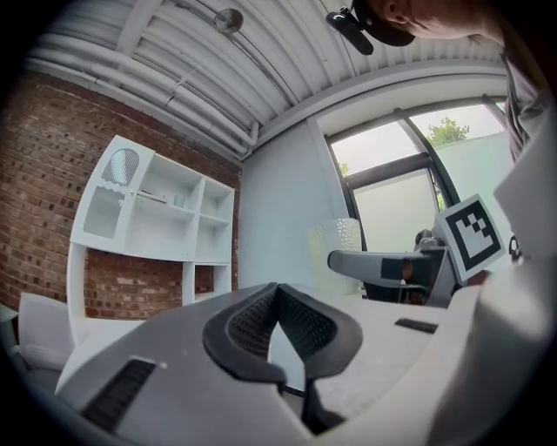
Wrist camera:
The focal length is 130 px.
1. From the camera's point of view, is the spot at (306, 104) or the spot at (386, 230) farther away?
spot at (306, 104)
2. How far is the spot at (231, 162) away from the spot at (258, 124) (metres)?
0.64
3. So how far away from us is the spot at (261, 179) in this picture (metres)?
1.45
4. Distance of the spot at (231, 162) from the lens (metres)?
1.61
5. What distance separates the spot at (258, 124) from the camera (metres)?
1.50
